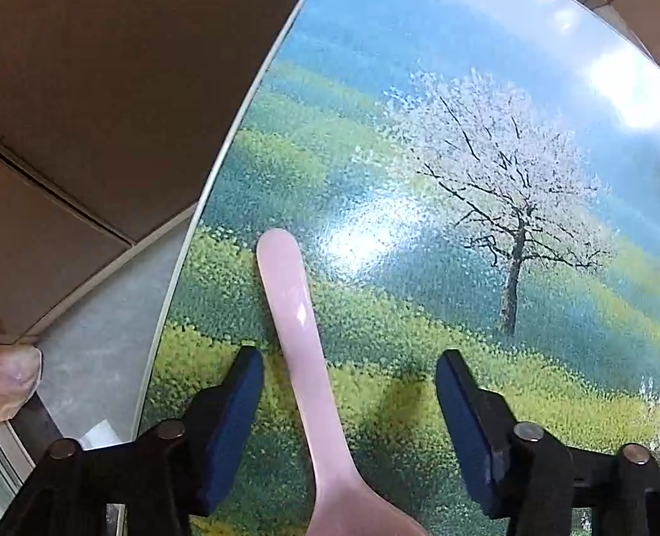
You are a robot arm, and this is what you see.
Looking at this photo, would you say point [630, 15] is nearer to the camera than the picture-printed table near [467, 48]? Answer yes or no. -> No
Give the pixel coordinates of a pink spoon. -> [323, 429]
